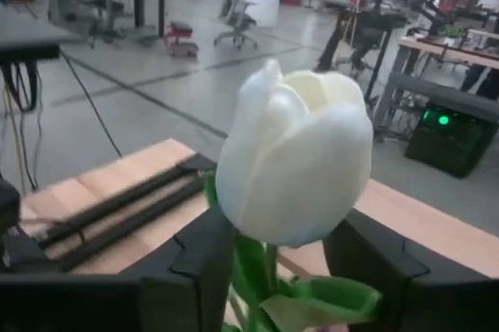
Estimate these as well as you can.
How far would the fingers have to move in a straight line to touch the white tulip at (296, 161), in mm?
Approx. 42 millimeters
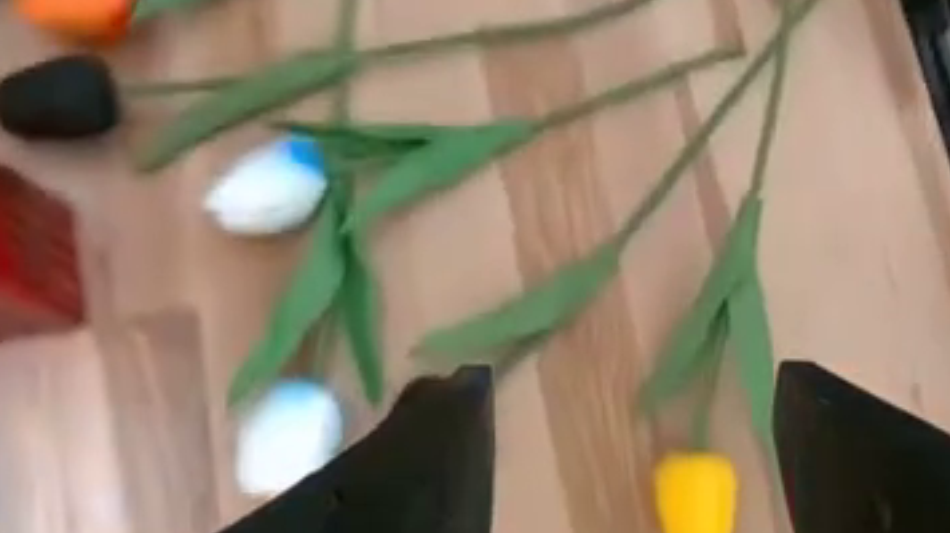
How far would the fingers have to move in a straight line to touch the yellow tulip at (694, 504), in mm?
Approx. 245 millimeters
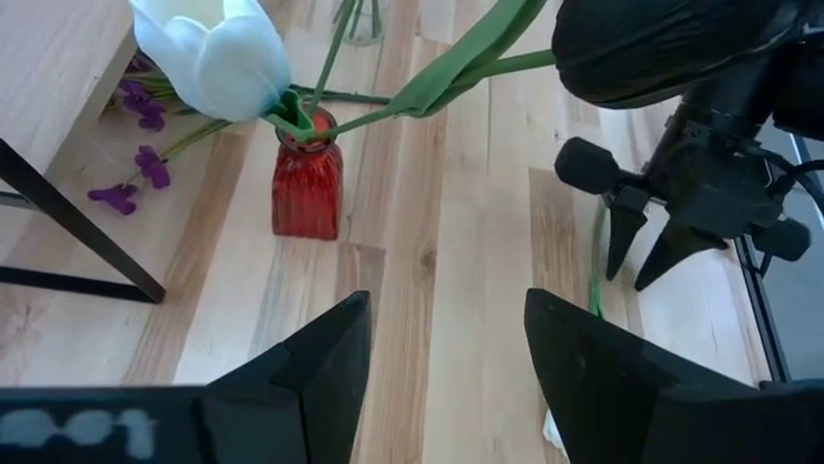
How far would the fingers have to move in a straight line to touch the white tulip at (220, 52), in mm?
Approx. 90 millimeters
